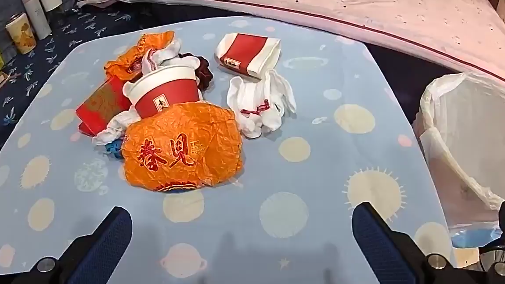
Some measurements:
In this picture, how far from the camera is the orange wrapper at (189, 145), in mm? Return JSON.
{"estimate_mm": 283}
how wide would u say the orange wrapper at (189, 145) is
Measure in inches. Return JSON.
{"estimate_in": 3.5}
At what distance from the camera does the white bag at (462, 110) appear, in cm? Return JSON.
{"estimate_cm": 37.1}
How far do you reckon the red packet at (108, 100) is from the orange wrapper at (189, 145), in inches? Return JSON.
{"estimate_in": 6.3}
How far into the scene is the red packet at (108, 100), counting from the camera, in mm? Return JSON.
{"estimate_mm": 350}
